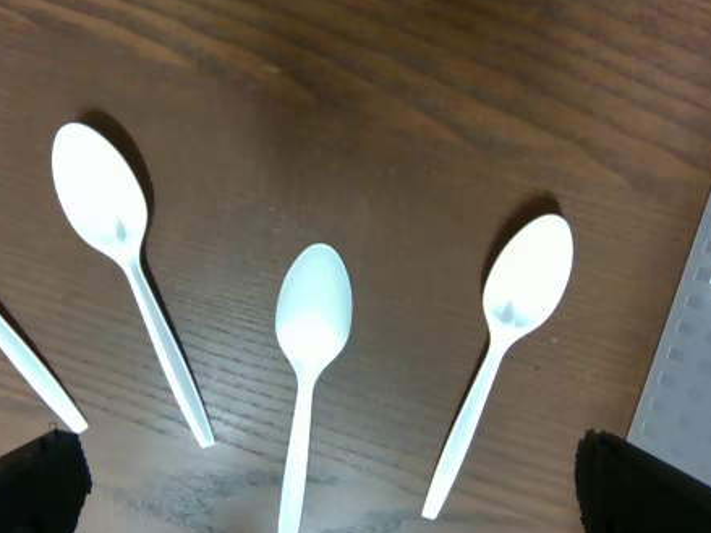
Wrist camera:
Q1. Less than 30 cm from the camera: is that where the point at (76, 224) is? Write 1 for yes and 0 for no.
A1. 1

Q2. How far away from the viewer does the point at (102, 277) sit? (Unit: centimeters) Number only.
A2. 25.3

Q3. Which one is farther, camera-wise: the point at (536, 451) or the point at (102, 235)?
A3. point at (536, 451)

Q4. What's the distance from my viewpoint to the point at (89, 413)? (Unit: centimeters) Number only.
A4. 25.9

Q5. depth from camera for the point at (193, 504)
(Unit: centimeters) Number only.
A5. 26.9

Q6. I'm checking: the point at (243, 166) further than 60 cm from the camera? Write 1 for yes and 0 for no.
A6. 0

